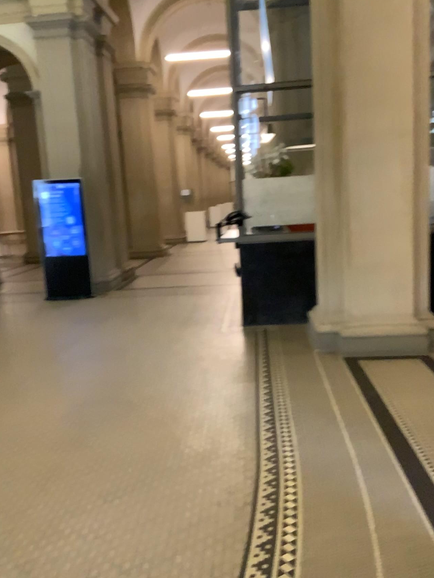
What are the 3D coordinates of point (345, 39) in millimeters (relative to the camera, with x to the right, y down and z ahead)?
(1045, -2028, 4451)

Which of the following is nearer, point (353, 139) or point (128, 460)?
point (128, 460)

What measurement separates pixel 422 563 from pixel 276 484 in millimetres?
775

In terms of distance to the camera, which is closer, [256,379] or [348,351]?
[256,379]

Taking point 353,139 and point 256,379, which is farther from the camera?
point 353,139

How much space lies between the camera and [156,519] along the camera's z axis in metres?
2.44

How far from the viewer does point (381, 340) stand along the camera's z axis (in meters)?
4.66

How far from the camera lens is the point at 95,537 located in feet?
7.68

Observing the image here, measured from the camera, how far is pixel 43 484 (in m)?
2.81

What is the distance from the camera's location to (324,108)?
4631mm

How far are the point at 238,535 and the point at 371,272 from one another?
9.59 ft

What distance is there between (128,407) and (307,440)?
130 centimetres

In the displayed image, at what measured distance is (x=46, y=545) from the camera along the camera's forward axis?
231 centimetres

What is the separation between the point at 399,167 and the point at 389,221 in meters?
0.44

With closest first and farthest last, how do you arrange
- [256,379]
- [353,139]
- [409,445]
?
[409,445] → [256,379] → [353,139]

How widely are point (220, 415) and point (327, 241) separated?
1998mm

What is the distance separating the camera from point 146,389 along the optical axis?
4.11 meters

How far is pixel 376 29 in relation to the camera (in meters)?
4.37

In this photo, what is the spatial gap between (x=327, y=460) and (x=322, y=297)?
216 centimetres

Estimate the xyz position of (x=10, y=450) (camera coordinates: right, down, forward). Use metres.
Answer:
(-1.21, 0.95, 3.22)

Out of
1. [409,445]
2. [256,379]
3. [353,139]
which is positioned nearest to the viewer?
[409,445]

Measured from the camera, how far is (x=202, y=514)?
2459 mm

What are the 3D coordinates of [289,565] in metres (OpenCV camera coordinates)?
(0.28, 1.06, 2.10)
